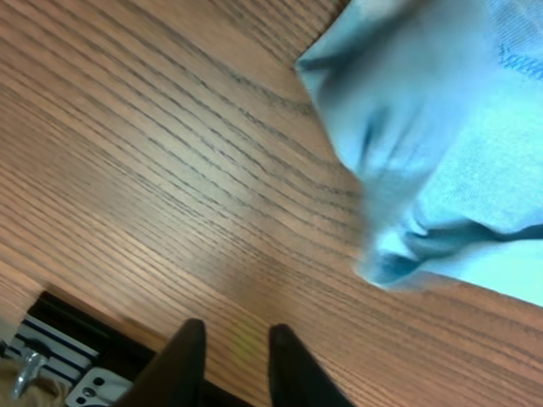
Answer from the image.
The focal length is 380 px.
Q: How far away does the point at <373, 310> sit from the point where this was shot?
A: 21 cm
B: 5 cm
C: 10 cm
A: A
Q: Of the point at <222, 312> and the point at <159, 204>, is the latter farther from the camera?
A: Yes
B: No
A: B
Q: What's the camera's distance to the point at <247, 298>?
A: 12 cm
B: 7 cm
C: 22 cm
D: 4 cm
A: C
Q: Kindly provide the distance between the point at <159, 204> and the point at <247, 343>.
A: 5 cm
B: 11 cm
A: B
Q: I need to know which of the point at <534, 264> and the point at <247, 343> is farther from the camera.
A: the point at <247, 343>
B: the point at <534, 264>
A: A
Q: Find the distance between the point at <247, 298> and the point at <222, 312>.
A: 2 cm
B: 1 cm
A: A
